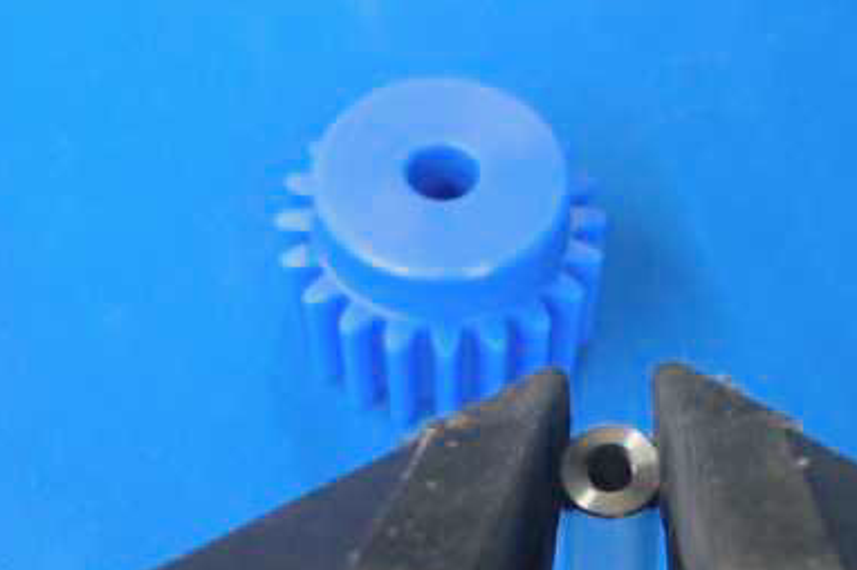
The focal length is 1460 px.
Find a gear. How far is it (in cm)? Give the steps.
Pixel: (440, 259)
Edge pixels: (298, 291), (589, 186)
Span in pixels = sqrt((589 - 298)**2 + (291 - 186)**2) = 309 px
True span ~ 6.1 cm
Depth = focal length * true span / span in pixels = 1460 * 6.1 / 309 = 28.8 cm
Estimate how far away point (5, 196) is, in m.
0.315
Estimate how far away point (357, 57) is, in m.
0.347
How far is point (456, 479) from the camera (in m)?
0.113
